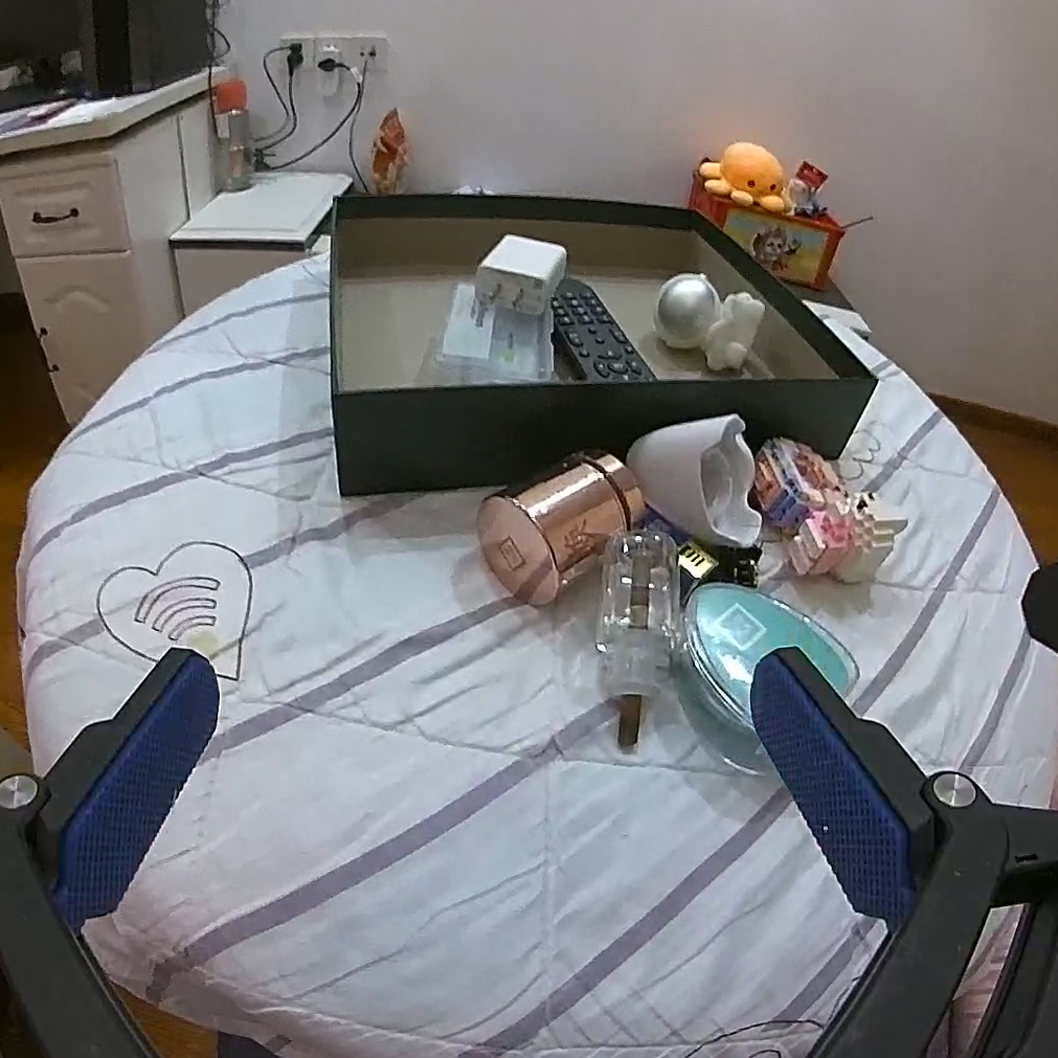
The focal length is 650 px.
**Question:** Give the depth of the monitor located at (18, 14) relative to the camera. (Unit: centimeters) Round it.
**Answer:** 94 centimeters.

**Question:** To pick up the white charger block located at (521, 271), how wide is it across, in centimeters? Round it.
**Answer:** Approximately 4 centimeters.

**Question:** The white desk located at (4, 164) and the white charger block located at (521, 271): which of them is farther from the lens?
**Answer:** The white desk is deeper.

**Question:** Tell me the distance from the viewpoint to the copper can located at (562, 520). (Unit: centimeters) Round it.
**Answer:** Roughly 23 centimeters from the viewpoint.

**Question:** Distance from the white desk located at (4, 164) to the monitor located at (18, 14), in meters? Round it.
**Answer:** About 0.57 meters apart.

